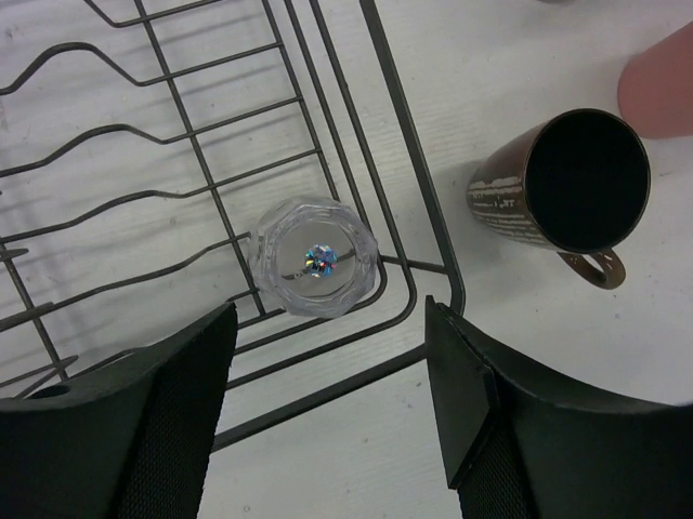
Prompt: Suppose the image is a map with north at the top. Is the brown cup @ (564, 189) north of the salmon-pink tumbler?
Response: No

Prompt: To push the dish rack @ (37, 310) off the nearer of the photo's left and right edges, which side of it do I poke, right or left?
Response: Right

